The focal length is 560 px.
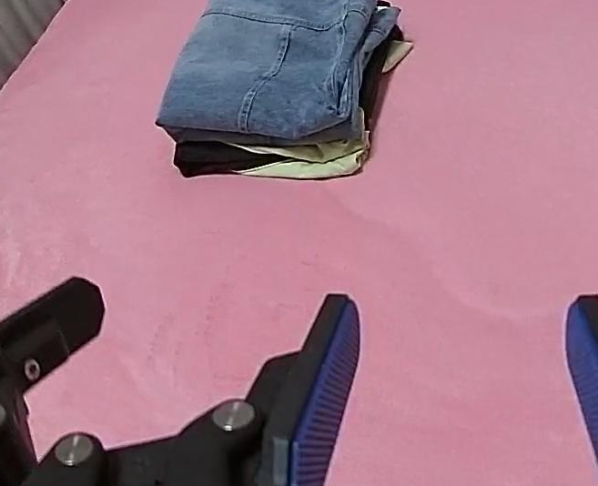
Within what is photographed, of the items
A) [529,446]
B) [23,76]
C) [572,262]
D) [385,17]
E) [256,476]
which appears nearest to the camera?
[256,476]

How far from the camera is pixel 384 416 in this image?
485 millimetres

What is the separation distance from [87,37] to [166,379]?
83.7 centimetres

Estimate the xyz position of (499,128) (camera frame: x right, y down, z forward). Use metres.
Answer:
(0.233, -0.134, 0.616)

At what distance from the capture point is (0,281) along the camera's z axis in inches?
31.20

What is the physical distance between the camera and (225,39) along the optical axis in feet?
2.39

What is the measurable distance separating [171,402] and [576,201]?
480 millimetres

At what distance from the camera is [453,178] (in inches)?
23.58

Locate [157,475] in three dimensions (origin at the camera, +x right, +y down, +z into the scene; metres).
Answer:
(-0.026, 0.039, 0.088)

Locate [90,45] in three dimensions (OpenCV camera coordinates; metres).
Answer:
(-0.465, -0.387, 1.083)

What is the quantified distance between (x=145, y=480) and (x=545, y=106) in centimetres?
64.4

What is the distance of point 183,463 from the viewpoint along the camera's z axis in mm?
86

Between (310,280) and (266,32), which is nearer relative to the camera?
(310,280)

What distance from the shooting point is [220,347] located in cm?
58.9

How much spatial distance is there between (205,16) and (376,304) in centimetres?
47.8

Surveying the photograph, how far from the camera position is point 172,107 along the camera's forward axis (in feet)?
2.29

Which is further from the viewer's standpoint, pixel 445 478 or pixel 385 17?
pixel 385 17

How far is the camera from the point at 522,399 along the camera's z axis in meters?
0.45

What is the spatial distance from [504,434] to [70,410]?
48.9cm

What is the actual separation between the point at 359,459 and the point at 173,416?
0.679 ft

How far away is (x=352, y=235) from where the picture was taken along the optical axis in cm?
60.6

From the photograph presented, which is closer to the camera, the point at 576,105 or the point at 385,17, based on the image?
the point at 576,105

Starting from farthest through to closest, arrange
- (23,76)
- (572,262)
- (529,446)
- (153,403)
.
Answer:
1. (23,76)
2. (153,403)
3. (572,262)
4. (529,446)
